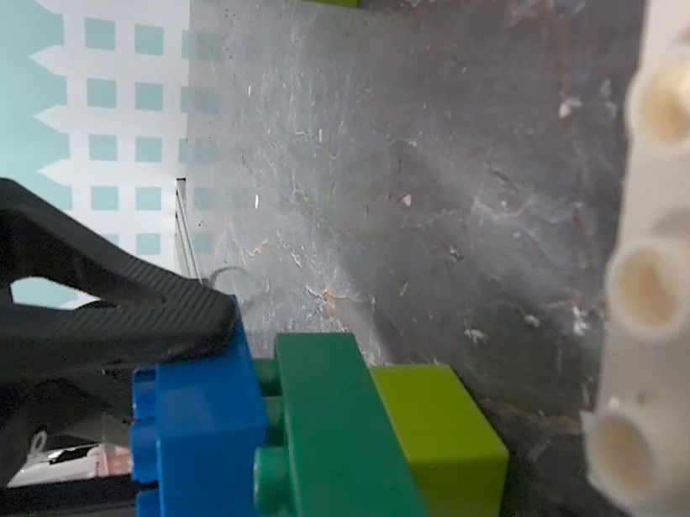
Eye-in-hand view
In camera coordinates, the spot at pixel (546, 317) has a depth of 3.8in.
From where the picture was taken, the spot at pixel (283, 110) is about 9.9in away.
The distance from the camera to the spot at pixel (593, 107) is 3.4in.
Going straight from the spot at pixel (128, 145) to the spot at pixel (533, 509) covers 26.2in.
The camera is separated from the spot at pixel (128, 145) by 26.7in.
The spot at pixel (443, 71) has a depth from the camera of 5.0in.
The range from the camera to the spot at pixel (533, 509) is 4.0in.
